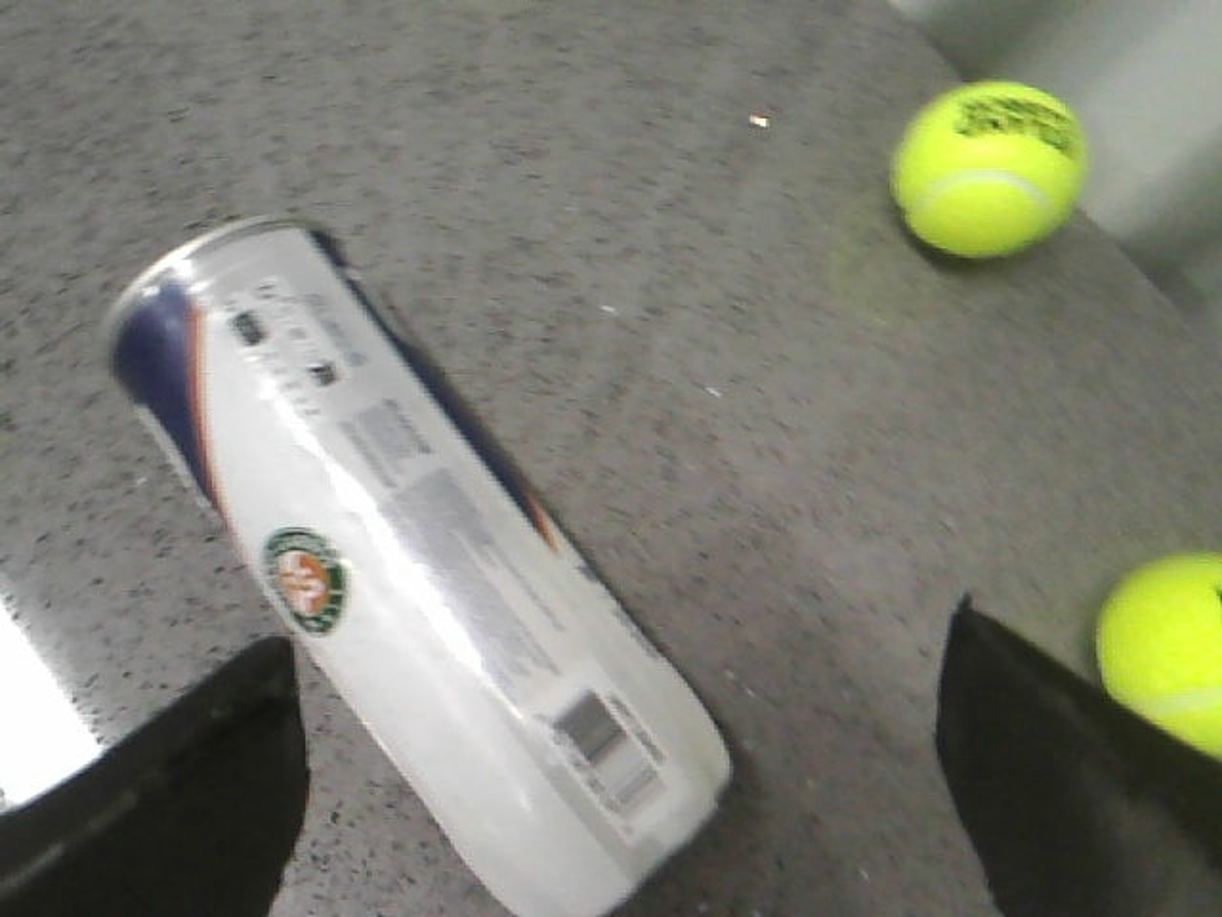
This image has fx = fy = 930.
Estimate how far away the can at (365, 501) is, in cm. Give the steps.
Actual size ≈ 19.6 cm
Endpoints: (172, 253), (651, 869)
Apparent size = √((651 - 172)² + (869 - 253)²) = 780 px
Depth = focal length · actual size / apparent size = 930 · 19.6 / 780 = 23.4 cm
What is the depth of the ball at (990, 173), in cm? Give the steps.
Actual size ≈ 6.3 cm
Endpoints: (990, 83), (990, 256)
Apparent size = 256 - 83 = 173 px
Depth = focal length · actual size / apparent size = 930 · 6.3 / 173 = 33.9 cm
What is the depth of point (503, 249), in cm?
34.6
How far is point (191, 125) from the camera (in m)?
0.337
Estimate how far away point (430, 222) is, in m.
0.343
